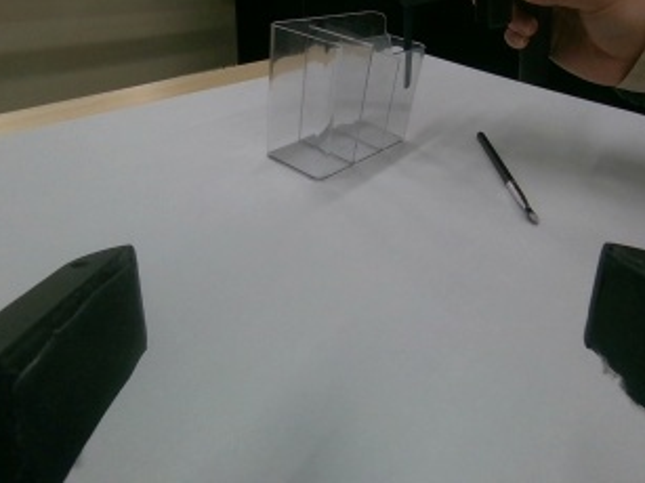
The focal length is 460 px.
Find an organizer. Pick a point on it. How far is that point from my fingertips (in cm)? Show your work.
Where the fingertips would meet: pixel (358, 261), depth ≈ 11.4 cm
Organizer: pixel (345, 68), depth ≈ 30.4 cm
Ahead = object depth - fingertip depth = 30.4 - 11.4 = 19.0 cm
Right of the fingertips ≈ 0.8 cm
Down from the fingertips ≈ -11.6 cm
Distance = √(ahead² + right² + down²) = √(19.0² + 0.8² + (-11.6)²) = 22.3 cm
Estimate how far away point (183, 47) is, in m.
1.719
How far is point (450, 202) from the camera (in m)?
0.340
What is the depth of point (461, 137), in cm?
44.3
